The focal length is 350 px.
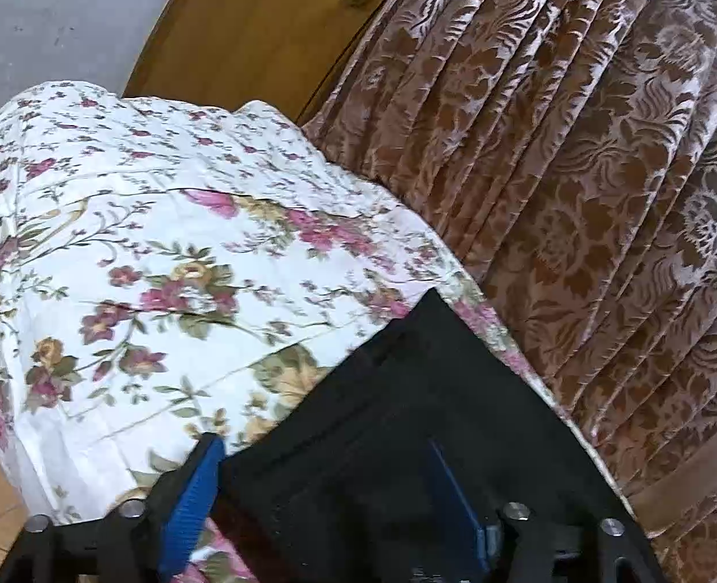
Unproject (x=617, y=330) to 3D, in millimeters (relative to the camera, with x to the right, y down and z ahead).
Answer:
(444, 47, 479)

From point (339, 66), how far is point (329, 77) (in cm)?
3.6

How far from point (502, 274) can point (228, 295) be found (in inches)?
20.66

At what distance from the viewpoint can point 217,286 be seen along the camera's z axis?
0.200 metres

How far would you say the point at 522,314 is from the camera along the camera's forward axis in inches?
23.06

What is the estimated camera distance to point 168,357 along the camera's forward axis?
0.143m

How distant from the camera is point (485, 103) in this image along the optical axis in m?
0.503

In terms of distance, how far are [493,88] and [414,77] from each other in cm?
14.2

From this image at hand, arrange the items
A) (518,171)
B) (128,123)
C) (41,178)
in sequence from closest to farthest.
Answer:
(41,178), (128,123), (518,171)

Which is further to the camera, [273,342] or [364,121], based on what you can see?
[364,121]

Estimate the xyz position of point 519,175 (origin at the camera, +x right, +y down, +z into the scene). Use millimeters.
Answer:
(267, -197, 519)

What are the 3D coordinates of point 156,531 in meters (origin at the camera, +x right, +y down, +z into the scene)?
(-0.044, 0.052, 0.055)

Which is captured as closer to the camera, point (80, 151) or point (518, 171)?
point (80, 151)

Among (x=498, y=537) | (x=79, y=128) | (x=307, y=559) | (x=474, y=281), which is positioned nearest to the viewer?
(x=498, y=537)

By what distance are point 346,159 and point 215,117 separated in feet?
0.889

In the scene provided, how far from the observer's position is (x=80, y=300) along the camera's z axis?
131mm

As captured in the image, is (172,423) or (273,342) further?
(273,342)

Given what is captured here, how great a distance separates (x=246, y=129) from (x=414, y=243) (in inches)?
13.48

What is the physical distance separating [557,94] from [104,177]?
61.1 cm

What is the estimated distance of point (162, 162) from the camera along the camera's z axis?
25.8 centimetres

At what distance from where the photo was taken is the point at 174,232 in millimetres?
206

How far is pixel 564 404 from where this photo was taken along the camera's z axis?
562 millimetres

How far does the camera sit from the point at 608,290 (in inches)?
18.90
